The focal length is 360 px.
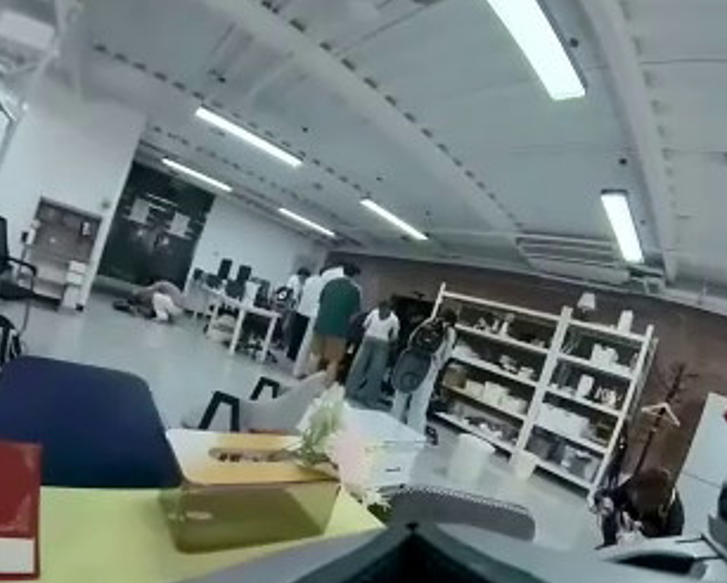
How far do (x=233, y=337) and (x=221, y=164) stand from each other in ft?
9.06

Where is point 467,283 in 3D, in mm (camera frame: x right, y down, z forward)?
(1522, -144, 5130)

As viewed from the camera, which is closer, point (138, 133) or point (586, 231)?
point (586, 231)

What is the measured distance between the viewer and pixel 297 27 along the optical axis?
7.907ft

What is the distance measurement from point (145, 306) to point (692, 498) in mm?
7382

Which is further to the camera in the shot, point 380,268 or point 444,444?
point 380,268

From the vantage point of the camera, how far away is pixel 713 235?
8.196ft

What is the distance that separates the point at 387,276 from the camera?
19.610 ft

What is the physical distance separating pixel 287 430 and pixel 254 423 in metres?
0.16

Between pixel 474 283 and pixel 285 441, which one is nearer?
pixel 285 441

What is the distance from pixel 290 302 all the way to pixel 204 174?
2448 mm

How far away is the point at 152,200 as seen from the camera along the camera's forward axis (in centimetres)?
521.7

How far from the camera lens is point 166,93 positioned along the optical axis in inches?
153.16

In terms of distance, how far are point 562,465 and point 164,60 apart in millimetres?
6071

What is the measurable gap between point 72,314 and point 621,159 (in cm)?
593.3

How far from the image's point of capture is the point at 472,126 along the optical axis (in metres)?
2.91

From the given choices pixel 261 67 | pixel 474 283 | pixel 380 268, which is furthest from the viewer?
pixel 380 268

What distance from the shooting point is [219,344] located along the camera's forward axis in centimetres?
507.0

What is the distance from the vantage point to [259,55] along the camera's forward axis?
289.0 cm

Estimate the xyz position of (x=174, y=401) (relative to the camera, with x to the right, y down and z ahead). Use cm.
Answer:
(-152.2, 83.1, 260.8)

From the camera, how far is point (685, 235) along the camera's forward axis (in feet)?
9.10

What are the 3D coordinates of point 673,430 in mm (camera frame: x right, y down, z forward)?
(3394, 1417, 2883)

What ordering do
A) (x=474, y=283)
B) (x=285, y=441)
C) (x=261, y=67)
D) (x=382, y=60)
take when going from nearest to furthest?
(x=285, y=441)
(x=382, y=60)
(x=261, y=67)
(x=474, y=283)
